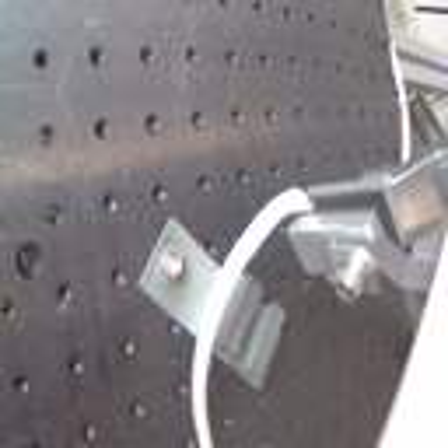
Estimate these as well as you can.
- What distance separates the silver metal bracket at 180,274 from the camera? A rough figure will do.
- Its depth is about 17 cm.
